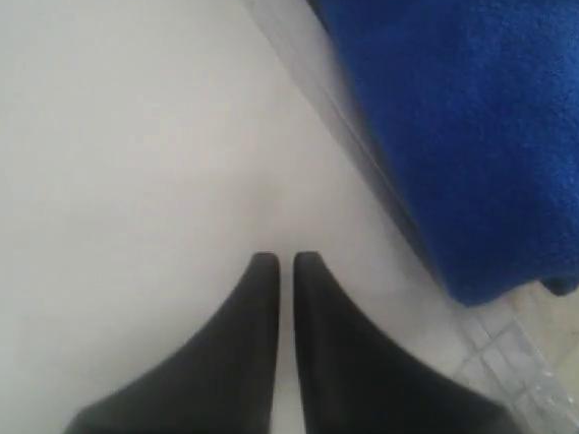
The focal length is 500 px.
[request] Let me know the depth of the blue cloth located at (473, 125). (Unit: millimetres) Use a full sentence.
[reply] The blue cloth located at (473, 125) has a depth from the camera of 123 millimetres.
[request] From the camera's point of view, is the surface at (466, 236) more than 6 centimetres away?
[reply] yes
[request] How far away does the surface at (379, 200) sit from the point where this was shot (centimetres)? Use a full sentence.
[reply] The surface at (379, 200) has a depth from the camera of 14.6 centimetres.
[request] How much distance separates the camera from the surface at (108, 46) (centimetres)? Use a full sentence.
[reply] Seen from the camera, the surface at (108, 46) lies at a depth of 13.6 centimetres.
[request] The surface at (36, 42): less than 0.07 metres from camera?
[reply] no
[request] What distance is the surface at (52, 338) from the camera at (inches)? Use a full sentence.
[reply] From the viewpoint of this photo, the surface at (52, 338) is 5.2 inches away.
